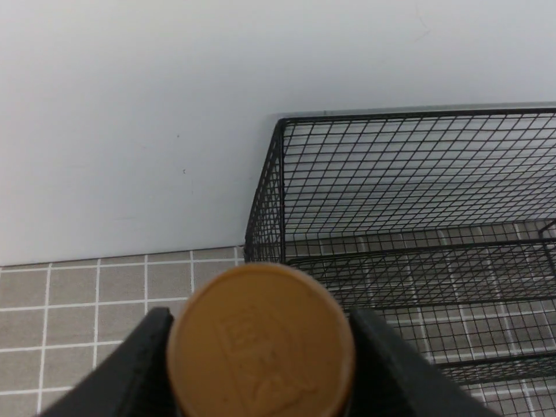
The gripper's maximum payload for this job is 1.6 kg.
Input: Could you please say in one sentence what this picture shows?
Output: A blurry, round orange-brown object appears between dark gripper fingers in the foreground, with a black wire mesh rack standing on a tiled surface against a white wall behind it.
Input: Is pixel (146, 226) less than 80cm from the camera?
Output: yep
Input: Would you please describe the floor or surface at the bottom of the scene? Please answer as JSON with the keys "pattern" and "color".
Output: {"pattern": "square tiles with light lines between them", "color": "grey"}
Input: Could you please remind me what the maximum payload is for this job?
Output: The maximum payload for this job is 1.6 kg.
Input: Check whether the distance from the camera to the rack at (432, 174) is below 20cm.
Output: nope
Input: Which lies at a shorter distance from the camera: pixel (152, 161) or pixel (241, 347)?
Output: pixel (241, 347)
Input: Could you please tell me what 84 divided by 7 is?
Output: It is 12.
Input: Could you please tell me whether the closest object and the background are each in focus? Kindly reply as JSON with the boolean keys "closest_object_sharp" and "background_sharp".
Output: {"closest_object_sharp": false, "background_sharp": true}
